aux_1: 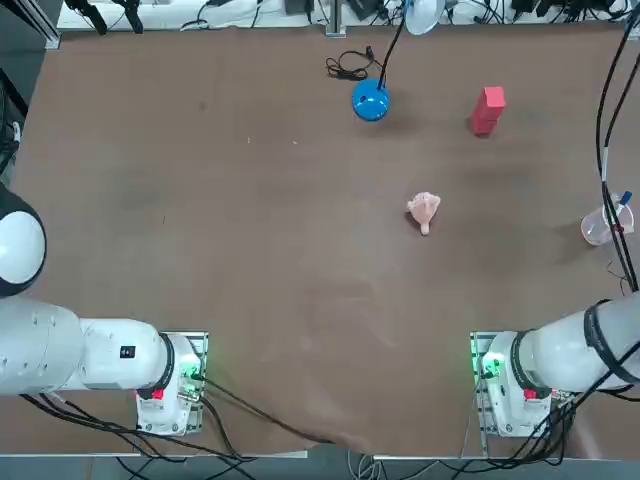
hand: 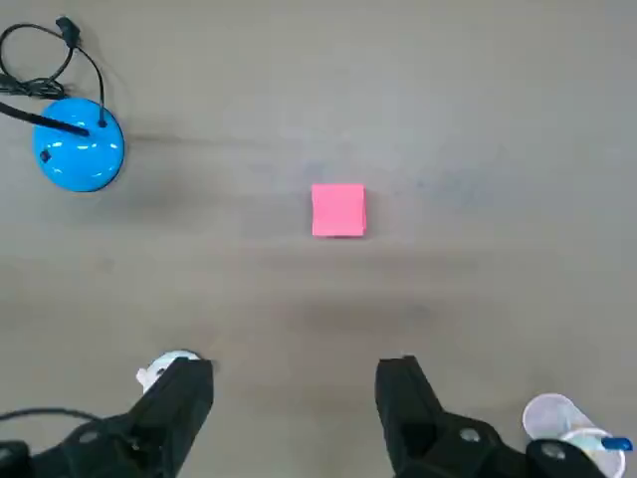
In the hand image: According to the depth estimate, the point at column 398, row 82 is fifty-four centimetres from the camera.
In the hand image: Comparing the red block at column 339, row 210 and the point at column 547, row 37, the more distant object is the point at column 547, row 37.
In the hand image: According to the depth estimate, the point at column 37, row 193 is sixty centimetres from the camera.
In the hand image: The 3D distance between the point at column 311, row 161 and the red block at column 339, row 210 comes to fourteen centimetres.
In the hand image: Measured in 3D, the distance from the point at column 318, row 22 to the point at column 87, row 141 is thirty-eight centimetres.
